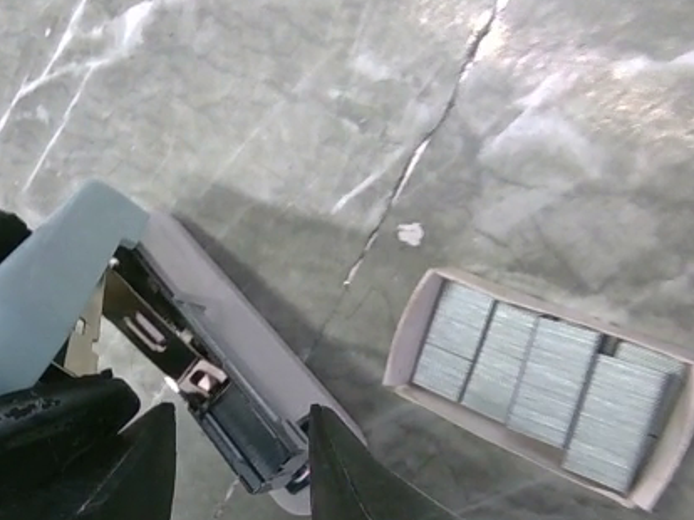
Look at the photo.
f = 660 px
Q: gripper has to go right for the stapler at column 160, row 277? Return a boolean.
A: False
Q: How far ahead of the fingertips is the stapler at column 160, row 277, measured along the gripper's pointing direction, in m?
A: 0.045
